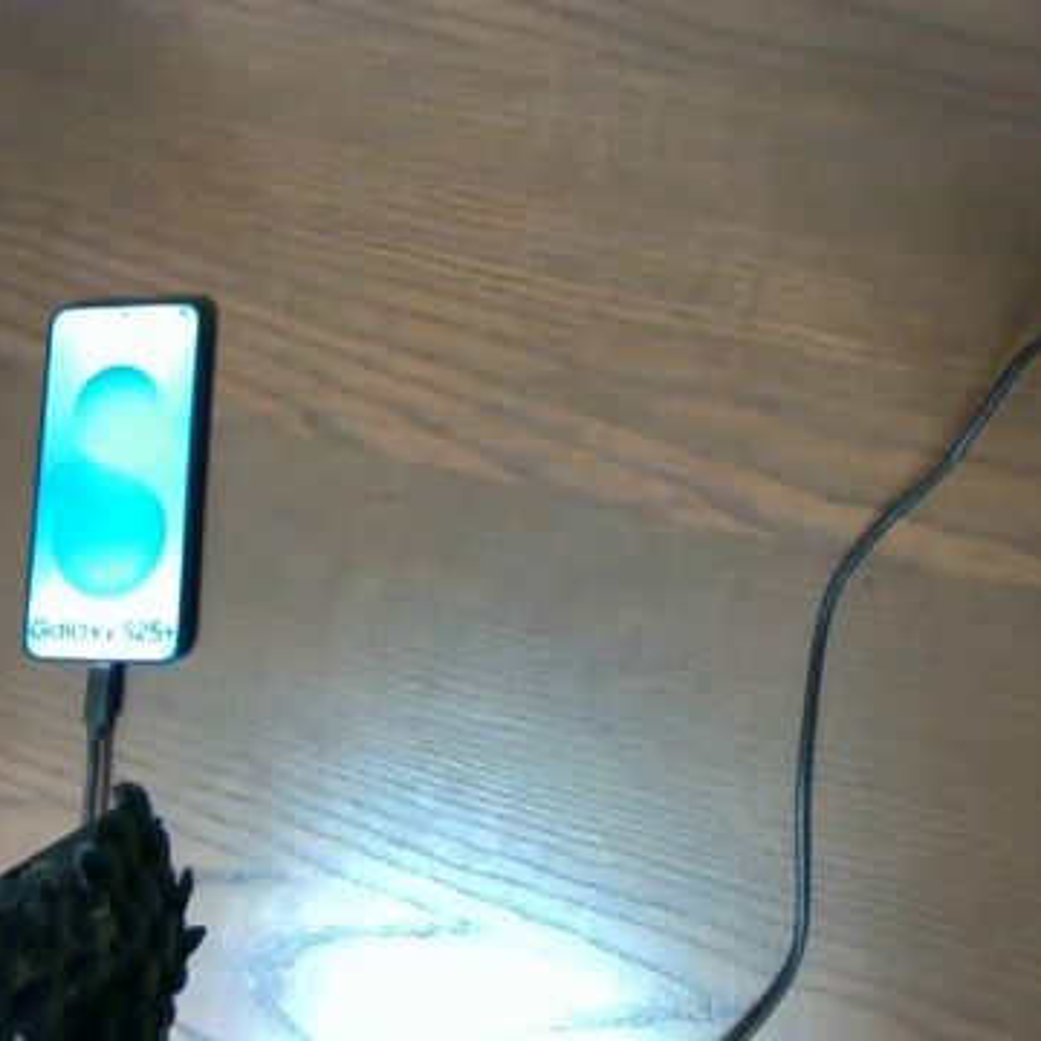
depth to the phone:
41.0 centimeters
the phone longest visible dimension:
15.7 centimeters
